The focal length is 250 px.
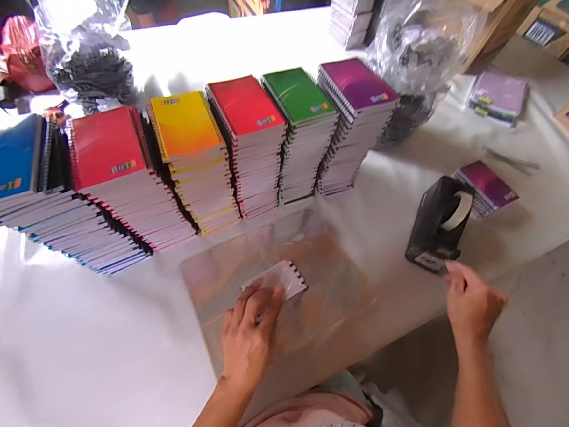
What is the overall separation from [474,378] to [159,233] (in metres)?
0.550

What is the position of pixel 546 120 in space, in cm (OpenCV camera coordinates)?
(85.2, -29.9, 80.1)

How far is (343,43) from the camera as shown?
0.919 m

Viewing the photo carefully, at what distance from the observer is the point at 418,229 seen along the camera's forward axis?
556 mm

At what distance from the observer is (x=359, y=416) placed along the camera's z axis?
1.298ft

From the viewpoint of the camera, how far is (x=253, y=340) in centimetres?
31.5

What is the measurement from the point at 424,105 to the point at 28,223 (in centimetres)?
75.2

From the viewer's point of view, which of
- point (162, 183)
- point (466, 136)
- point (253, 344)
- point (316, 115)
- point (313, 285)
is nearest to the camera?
point (253, 344)

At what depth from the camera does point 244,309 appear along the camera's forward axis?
33.9cm

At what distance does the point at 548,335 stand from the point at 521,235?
1.084 meters

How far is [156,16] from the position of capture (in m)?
1.840

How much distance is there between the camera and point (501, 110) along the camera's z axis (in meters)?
0.802

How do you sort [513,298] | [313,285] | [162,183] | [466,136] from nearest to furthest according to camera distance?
[162,183], [313,285], [466,136], [513,298]

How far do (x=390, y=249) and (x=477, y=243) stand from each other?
0.278m

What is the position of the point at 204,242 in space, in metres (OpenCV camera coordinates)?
(-0.177, 0.066, 0.549)

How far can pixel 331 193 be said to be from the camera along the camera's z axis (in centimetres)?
62.7

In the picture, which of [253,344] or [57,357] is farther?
[57,357]

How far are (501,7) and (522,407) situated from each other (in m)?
1.570

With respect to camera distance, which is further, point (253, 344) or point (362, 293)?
point (362, 293)

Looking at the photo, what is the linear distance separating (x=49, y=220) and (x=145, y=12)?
6.744 feet

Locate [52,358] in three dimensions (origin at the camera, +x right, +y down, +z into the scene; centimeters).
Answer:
(-41.4, 25.9, 44.0)

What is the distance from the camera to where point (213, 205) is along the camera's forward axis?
47.7 centimetres

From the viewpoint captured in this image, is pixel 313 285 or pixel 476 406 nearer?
pixel 476 406
